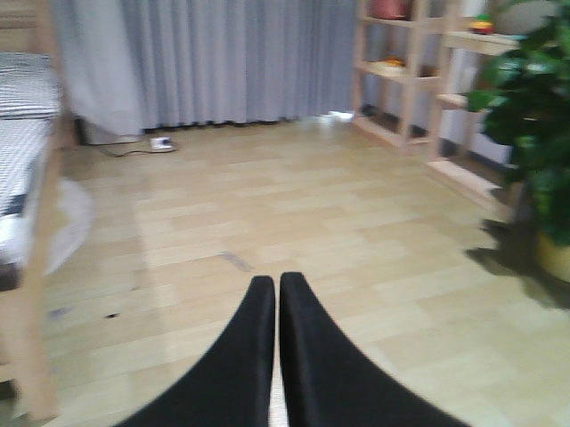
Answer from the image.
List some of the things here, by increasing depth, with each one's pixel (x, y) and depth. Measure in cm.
green potted plant: [526, 104], 161.1 cm
striped bedding: [29, 88], 188.6 cm
wooden shelf: [492, 44], 217.2 cm
small colorful toy: [483, 24], 229.7 cm
wooden shelf: [468, 183], 240.5 cm
wooden bed: [25, 25], 244.8 cm
wooden shelf: [430, 25], 251.7 cm
wooden shelf: [426, 82], 266.5 cm
wooden shelf: [369, 20], 291.7 cm
white power strip: [158, 143], 292.5 cm
gray curtain: [141, 64], 293.1 cm
wooden shelf: [385, 128], 318.5 cm

